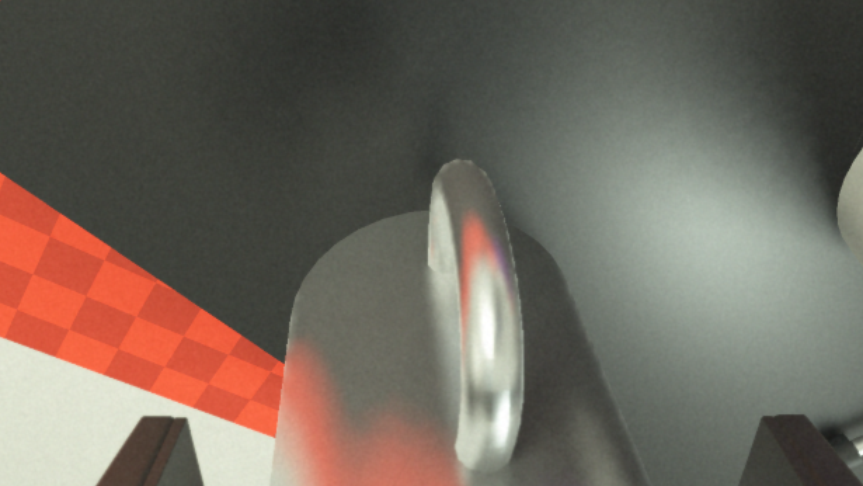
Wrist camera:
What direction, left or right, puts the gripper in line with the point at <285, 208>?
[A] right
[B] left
[B] left
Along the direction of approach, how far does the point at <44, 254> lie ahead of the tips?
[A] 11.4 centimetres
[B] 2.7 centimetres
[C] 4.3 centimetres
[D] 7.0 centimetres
[D] 7.0 centimetres
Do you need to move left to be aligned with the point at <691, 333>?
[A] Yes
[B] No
[B] No
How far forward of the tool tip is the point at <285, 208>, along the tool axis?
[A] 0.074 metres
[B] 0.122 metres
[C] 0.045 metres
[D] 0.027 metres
[A] 0.074 metres
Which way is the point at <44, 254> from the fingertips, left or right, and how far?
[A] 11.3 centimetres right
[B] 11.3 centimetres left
[B] 11.3 centimetres left
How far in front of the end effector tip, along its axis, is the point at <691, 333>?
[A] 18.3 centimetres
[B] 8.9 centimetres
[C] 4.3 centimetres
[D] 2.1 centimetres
[B] 8.9 centimetres
